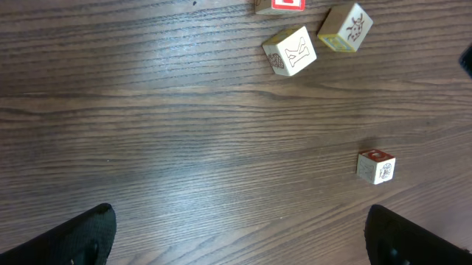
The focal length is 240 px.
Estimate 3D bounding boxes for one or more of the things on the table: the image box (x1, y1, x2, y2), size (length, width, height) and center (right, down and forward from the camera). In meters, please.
1. white wooden block: [263, 26, 316, 76]; [0.033, 0.033, 0.030]; [0.043, -0.072, 0.210] m
2. white wooden block: [318, 3, 373, 52]; [0.035, 0.030, 0.030]; [0.098, -0.097, 0.223] m

